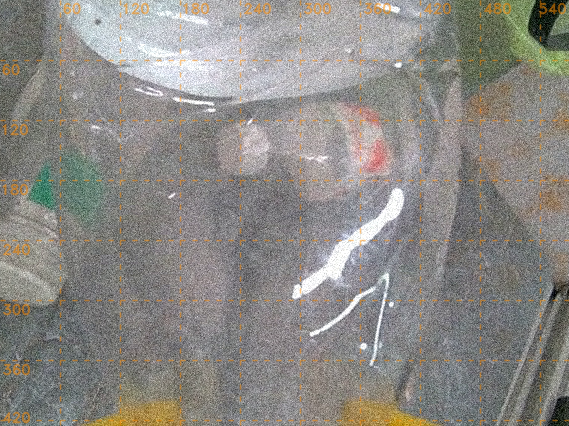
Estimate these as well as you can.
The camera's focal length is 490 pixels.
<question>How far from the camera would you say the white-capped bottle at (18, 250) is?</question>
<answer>18.1 centimetres</answer>
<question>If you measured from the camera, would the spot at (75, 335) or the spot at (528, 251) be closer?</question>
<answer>the spot at (75, 335)</answer>
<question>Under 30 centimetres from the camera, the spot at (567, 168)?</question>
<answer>nope</answer>
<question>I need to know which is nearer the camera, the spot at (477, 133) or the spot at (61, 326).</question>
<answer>the spot at (61, 326)</answer>
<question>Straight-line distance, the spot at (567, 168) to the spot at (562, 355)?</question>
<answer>21.7 centimetres</answer>
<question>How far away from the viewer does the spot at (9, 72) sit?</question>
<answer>26.5 centimetres</answer>
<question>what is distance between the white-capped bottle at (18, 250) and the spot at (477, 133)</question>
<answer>56.1 centimetres</answer>
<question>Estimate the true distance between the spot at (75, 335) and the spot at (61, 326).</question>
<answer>0.8 centimetres</answer>
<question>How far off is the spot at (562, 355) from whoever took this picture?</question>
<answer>48.8 centimetres</answer>
